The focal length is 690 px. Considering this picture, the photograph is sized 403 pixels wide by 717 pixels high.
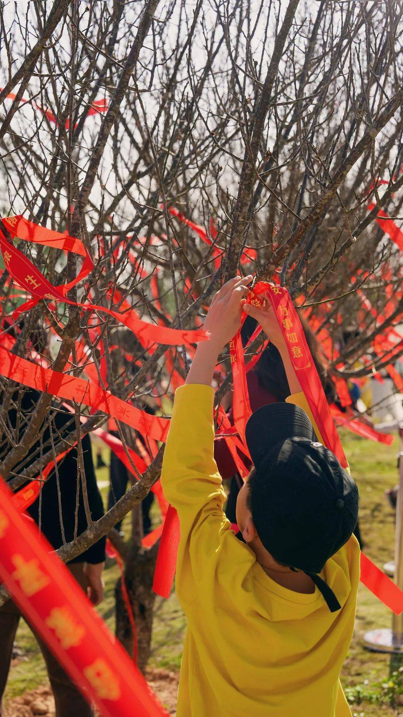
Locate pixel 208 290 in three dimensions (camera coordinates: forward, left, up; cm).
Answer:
(238, -2, 23)

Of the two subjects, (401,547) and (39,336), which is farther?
(401,547)

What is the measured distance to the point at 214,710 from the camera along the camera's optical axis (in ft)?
5.69

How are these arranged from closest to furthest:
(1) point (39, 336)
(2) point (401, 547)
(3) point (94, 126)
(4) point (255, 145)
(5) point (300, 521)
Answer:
(5) point (300, 521), (4) point (255, 145), (1) point (39, 336), (3) point (94, 126), (2) point (401, 547)

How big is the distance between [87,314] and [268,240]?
68cm

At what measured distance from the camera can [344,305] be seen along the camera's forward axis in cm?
541

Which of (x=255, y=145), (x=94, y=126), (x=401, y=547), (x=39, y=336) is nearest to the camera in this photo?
(x=255, y=145)

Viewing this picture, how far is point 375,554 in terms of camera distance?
718cm

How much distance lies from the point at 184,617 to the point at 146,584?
191 cm

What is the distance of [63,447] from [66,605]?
1.07 metres

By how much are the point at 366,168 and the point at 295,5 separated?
2.53 metres

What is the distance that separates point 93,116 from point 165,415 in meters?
1.64

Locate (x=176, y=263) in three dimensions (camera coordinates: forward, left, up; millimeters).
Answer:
(4173, 151, 573)

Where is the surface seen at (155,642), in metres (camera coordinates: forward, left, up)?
(5.54, 0.37, -2.27)

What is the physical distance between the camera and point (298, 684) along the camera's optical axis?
5.55 ft

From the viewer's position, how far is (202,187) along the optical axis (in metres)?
2.82

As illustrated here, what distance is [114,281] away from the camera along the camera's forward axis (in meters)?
2.11

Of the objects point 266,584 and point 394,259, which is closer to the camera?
point 266,584

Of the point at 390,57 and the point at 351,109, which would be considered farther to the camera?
the point at 351,109

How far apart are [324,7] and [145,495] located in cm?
211

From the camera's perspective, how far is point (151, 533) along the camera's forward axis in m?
3.46

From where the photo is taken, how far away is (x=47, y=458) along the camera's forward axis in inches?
95.2

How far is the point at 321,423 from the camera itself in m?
2.10
